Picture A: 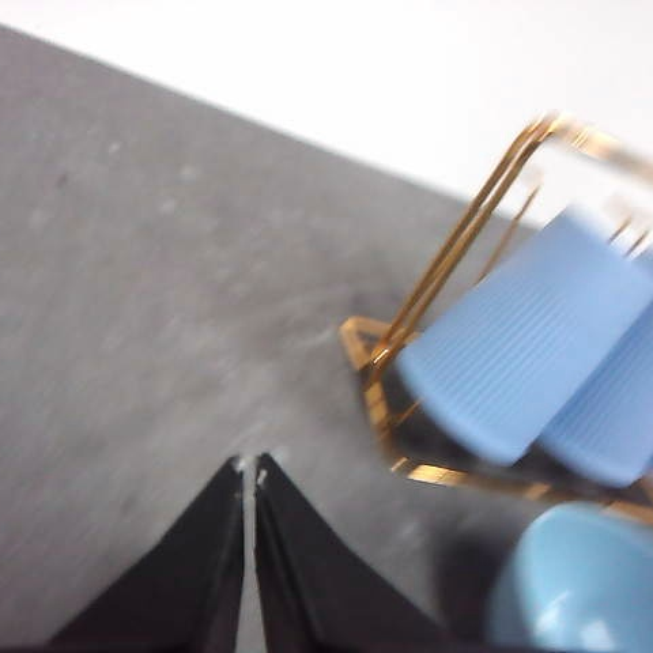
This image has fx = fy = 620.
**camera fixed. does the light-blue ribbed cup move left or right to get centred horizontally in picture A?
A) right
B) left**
B

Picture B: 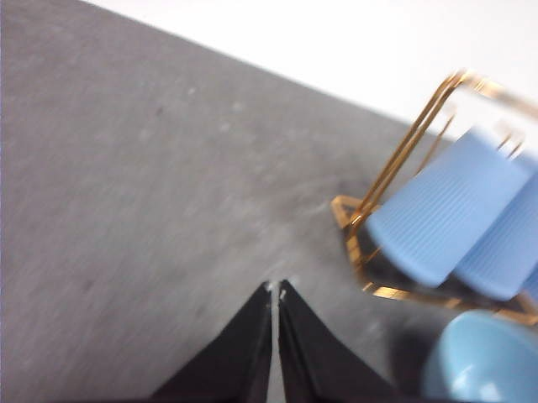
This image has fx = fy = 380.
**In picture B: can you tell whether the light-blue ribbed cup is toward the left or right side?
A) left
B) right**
B

